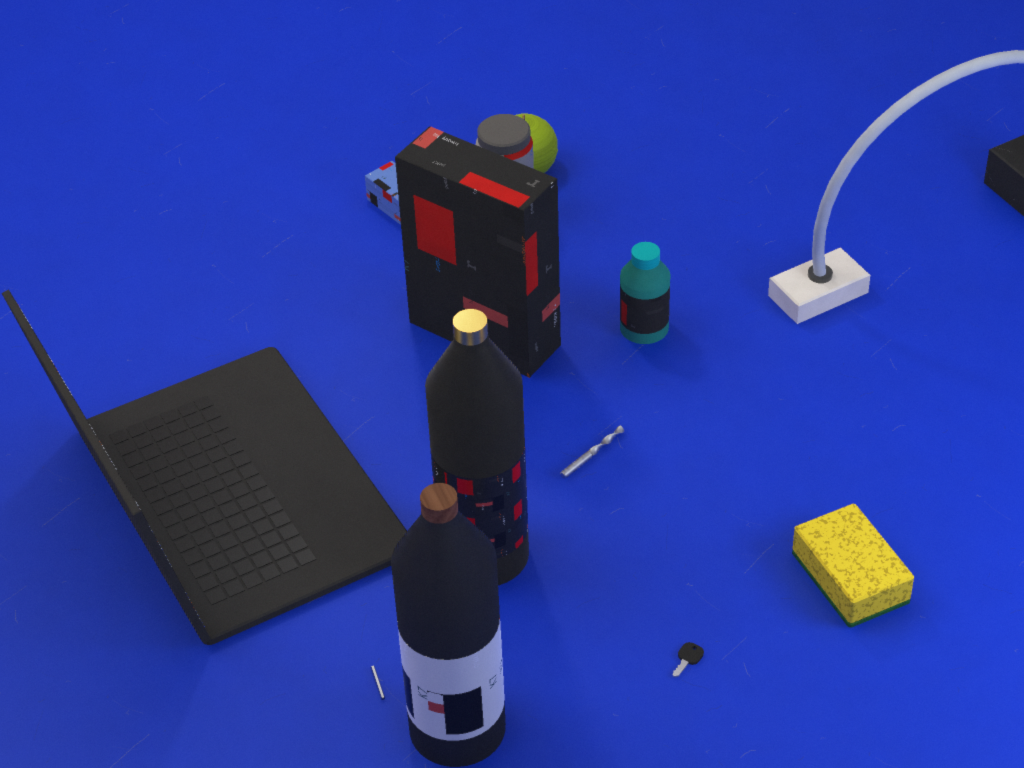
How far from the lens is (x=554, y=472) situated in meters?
2.133

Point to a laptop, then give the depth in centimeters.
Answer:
[237,489], 211.2 centimeters

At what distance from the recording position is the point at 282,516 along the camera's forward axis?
2084mm

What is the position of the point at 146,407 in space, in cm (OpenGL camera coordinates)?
(-38.2, -2.5, -220.0)

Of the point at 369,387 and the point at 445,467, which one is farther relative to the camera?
the point at 369,387

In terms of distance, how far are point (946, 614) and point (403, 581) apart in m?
0.566

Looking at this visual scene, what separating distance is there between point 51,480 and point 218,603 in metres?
0.259

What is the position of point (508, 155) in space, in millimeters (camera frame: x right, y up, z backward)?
(-4, 252, -2318)

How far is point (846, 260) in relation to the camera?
230.4 centimetres

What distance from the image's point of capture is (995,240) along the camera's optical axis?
93.11 inches

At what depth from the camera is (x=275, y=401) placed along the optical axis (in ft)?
7.221

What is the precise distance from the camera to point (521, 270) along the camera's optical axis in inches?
83.75

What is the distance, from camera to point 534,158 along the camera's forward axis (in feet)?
7.946

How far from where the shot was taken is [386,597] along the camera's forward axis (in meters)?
2.023

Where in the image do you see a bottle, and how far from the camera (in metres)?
(481, 438), 1.883 metres

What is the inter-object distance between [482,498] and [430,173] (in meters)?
0.369

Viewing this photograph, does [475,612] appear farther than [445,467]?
No

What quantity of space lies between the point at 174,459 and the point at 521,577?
0.386 meters

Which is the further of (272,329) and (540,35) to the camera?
(540,35)
